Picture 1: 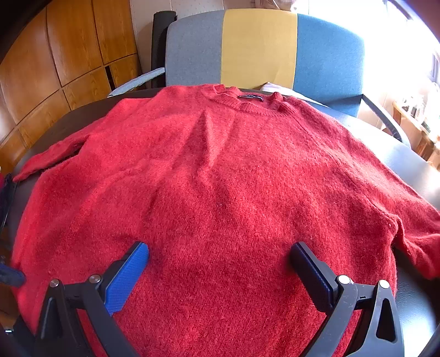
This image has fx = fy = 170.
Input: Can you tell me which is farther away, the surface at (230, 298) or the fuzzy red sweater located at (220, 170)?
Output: The fuzzy red sweater located at (220, 170)
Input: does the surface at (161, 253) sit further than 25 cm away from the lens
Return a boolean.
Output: False
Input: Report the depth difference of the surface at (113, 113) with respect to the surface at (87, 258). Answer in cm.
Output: 14 cm
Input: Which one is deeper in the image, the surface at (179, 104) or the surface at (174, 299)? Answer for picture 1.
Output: The surface at (179, 104)
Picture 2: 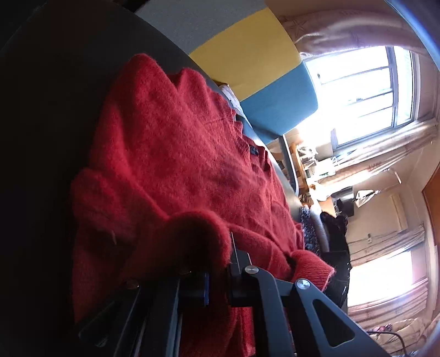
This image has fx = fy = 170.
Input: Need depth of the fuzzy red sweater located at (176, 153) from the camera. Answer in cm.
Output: 12 cm
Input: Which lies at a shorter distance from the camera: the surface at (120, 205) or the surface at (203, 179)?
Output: The surface at (120, 205)
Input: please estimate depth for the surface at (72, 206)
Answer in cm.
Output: 7 cm
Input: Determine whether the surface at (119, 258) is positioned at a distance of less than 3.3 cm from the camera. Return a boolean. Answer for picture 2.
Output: False
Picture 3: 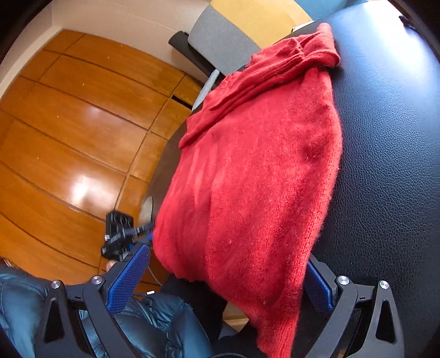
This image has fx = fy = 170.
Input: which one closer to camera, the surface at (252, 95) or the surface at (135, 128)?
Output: The surface at (252, 95)
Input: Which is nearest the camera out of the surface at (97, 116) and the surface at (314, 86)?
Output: The surface at (314, 86)
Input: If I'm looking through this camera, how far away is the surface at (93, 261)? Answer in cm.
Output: 93 cm
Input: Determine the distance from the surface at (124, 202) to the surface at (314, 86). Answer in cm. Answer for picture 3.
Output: 127 cm
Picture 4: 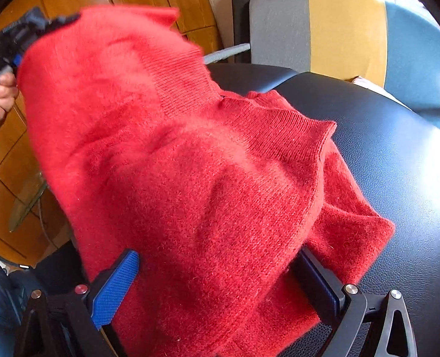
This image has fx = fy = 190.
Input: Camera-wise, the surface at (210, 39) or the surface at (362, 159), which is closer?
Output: The surface at (362, 159)
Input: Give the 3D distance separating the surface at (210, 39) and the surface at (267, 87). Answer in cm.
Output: 126 cm
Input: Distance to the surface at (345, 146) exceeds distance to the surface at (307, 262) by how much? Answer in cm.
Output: 9 cm
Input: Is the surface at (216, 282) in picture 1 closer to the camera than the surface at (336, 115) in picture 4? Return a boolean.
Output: True
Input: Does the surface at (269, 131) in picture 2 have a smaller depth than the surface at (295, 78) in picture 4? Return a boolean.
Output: False
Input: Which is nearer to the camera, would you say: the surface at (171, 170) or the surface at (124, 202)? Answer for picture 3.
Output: The surface at (171, 170)
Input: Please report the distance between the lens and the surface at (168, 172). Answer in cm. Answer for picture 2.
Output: 12 cm
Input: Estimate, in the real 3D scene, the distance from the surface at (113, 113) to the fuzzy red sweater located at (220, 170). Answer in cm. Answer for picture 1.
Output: 25 cm
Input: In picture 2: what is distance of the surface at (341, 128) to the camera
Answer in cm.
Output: 129 cm
